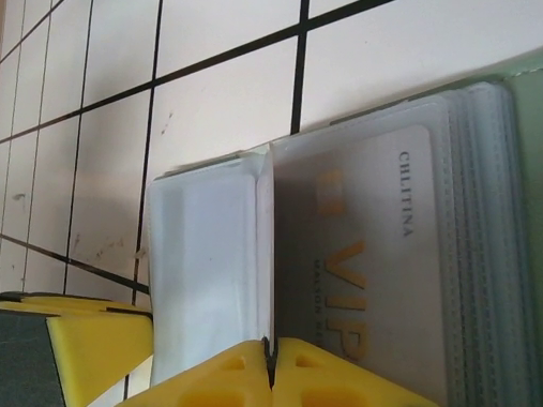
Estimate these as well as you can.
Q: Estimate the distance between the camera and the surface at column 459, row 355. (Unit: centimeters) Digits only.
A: 8.9
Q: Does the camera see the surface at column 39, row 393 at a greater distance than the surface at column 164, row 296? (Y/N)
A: N
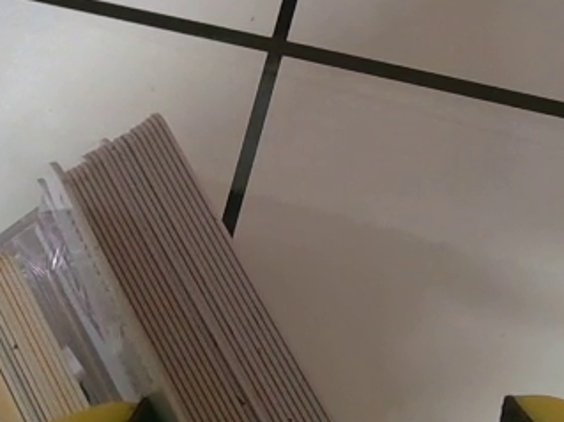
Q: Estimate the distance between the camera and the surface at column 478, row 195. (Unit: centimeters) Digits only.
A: 16.8
